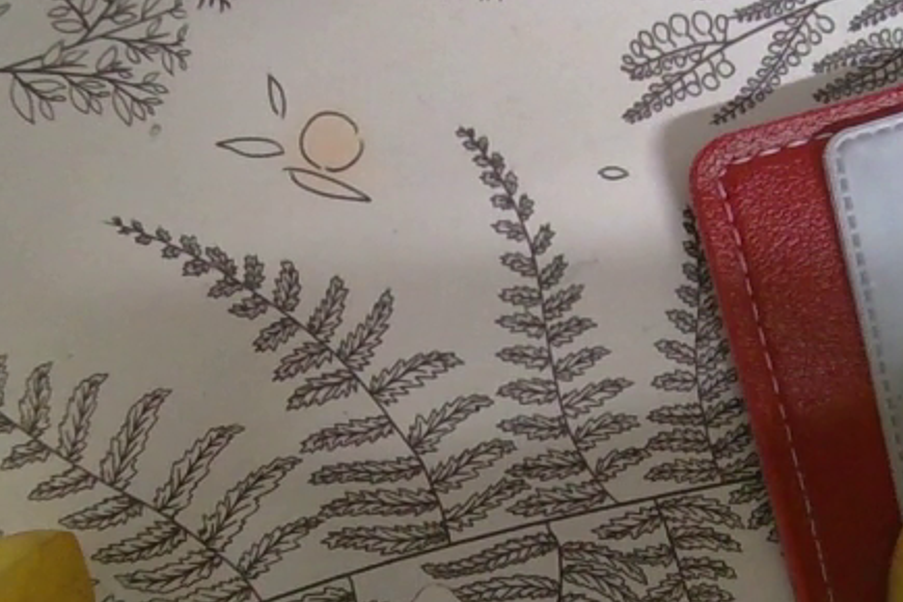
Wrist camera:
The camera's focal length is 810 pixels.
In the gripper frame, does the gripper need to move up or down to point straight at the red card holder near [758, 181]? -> The gripper should go up.
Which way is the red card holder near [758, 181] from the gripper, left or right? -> Right for the red card holder near [758, 181].
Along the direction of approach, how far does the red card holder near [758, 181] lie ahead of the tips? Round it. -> 2 cm forward.
